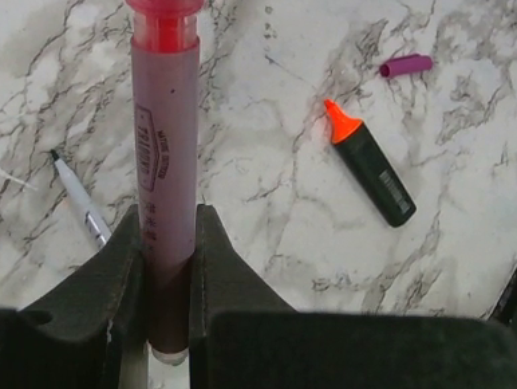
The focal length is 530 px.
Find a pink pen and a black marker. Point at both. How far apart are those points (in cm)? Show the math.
Pink pen: pixel (164, 44), depth ≈ 8.0 cm
Black marker: pixel (354, 144), depth ≈ 34.5 cm
Offset in the image plane ≈ 10.7 cm
Depth offset = 34.5 - 8.0 = 26.5 cm
Total distance = √(offset in the image plane² + depth offset²) = √(10.7² + 26.5²) = 28.6 cm
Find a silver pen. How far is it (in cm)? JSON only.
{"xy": [90, 215], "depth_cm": 28.6}
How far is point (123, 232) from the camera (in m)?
0.119
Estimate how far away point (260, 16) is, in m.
0.353
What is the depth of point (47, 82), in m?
0.294
